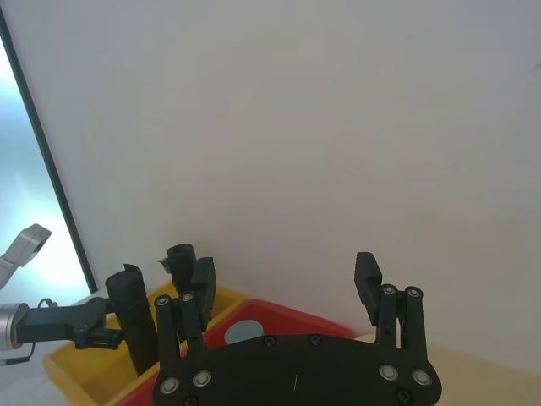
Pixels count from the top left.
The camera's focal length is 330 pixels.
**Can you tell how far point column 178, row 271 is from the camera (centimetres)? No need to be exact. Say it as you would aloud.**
forty-nine centimetres

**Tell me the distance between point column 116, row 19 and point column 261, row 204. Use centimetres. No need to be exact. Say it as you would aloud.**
thirty-seven centimetres

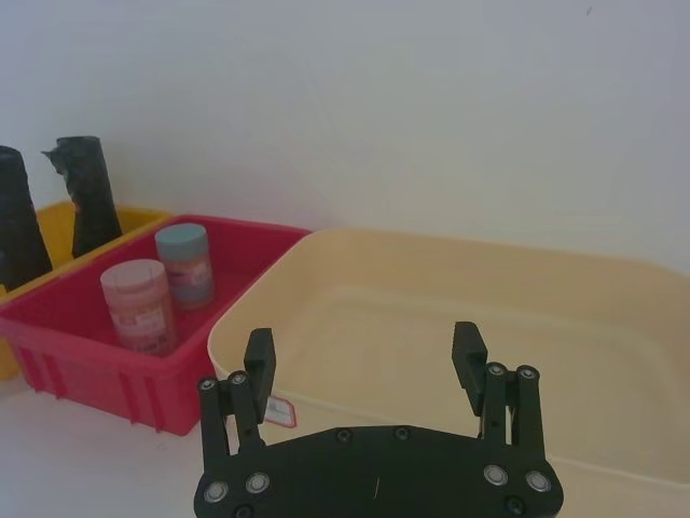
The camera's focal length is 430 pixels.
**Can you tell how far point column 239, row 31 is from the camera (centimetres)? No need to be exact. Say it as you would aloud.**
forty-one centimetres

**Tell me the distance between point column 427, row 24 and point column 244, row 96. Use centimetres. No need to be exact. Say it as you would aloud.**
nineteen centimetres

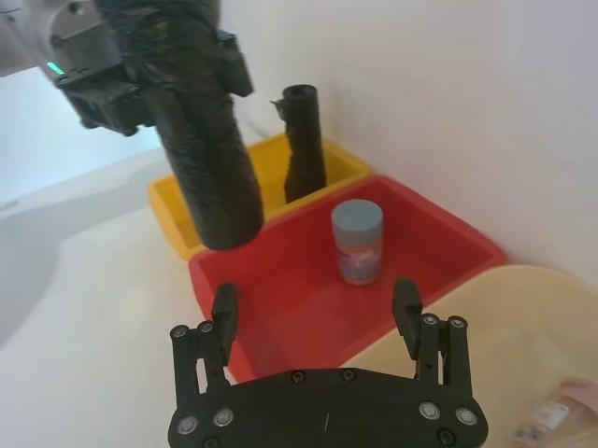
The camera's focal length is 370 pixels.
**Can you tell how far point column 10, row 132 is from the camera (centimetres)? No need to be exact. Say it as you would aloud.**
sixty centimetres

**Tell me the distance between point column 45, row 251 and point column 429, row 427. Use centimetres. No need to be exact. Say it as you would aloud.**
fifty-eight centimetres

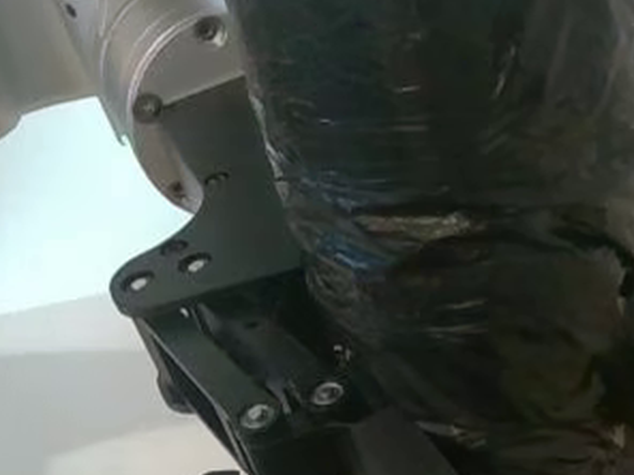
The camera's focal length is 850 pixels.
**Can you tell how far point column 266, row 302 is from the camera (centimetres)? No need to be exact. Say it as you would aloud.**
fourteen centimetres

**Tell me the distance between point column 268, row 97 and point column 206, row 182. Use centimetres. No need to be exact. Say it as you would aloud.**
nine centimetres

